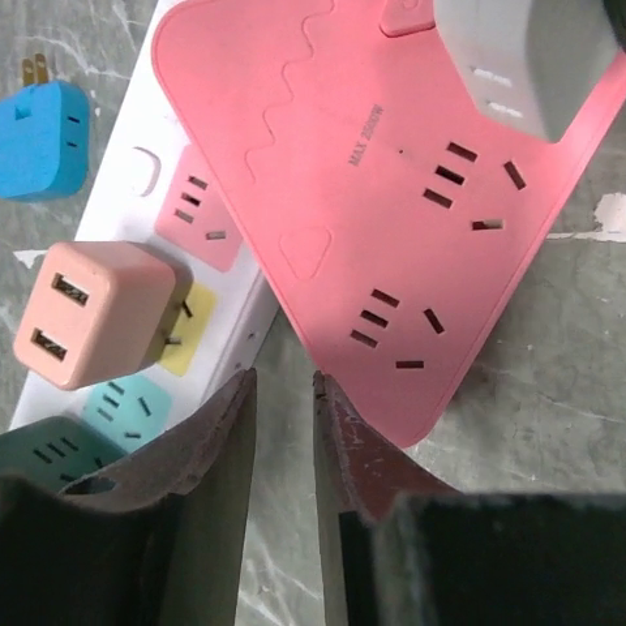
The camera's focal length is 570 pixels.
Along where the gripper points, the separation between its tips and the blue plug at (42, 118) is 17 centimetres.
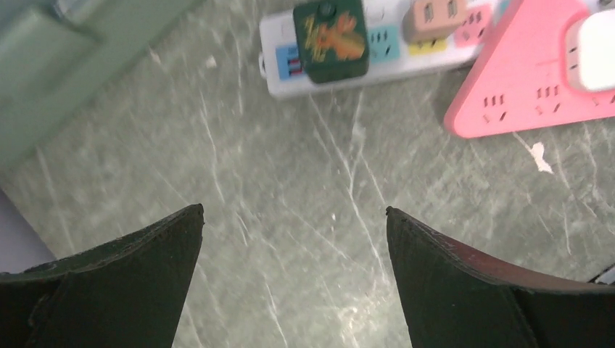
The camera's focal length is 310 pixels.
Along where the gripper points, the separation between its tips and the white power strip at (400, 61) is 19 centimetres.
